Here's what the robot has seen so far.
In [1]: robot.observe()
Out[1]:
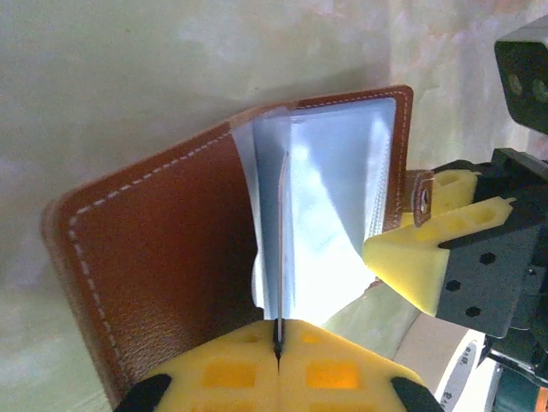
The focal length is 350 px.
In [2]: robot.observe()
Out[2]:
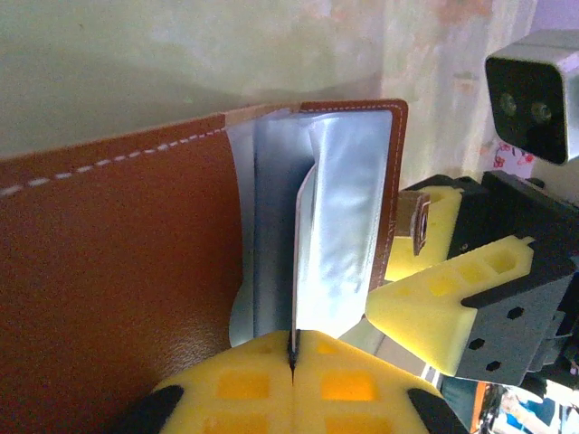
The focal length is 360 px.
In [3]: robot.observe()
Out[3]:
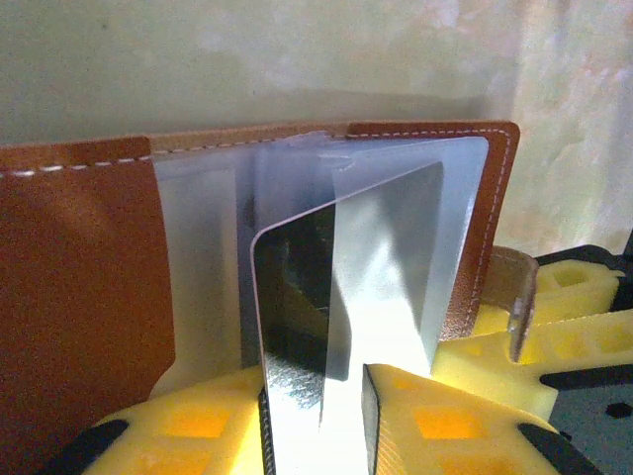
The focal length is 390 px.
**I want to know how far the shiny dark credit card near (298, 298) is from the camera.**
About 0.078 m.

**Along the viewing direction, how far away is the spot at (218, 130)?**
Its depth is about 0.070 m.

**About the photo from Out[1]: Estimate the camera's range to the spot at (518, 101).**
It's roughly 0.163 m from the lens.

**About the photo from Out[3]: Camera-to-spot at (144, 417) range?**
Close to 0.065 m.

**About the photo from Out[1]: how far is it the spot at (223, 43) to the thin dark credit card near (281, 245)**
The distance is about 0.065 m.

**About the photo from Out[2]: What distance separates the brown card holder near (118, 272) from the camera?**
Roughly 0.071 m from the viewpoint.

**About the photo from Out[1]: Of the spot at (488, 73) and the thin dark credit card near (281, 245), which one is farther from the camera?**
The spot at (488, 73), by depth.

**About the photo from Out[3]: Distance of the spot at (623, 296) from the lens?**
The depth is 0.127 m.

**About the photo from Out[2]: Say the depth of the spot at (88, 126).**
Estimated at 0.065 m.

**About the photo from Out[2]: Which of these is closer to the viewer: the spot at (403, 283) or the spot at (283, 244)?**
The spot at (283, 244).

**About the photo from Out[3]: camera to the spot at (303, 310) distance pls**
Depth: 0.080 m.

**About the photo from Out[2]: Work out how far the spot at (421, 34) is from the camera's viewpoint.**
Estimated at 0.180 m.

